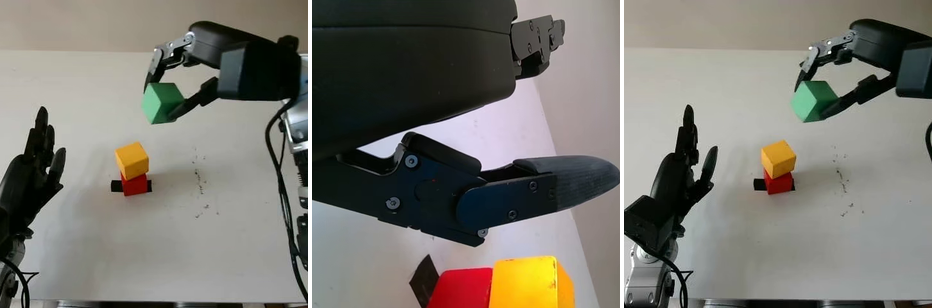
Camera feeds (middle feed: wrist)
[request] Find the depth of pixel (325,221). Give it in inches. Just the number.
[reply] 6.1
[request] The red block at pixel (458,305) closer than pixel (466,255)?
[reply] yes
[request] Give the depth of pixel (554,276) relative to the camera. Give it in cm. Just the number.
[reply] 17.2
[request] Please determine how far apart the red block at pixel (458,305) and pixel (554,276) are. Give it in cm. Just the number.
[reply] 6.6
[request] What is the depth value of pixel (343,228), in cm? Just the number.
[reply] 16.3
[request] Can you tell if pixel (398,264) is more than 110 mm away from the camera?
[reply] yes
